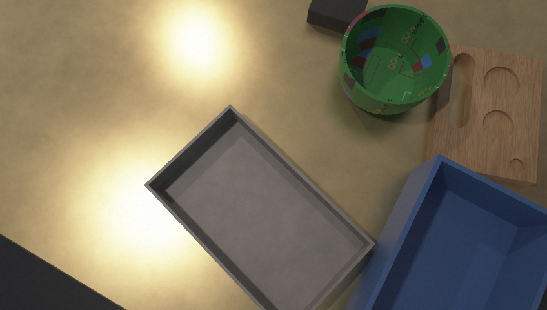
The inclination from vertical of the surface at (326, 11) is 89 degrees.
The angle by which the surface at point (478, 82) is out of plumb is 90 degrees.
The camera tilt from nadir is 13 degrees.
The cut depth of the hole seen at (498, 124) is 6 millimetres.
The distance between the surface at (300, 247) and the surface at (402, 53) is 305 millimetres.
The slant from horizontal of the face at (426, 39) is 85 degrees.
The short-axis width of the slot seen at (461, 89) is 28 millimetres.
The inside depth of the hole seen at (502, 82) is 6 millimetres.
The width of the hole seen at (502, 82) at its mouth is 48 millimetres.
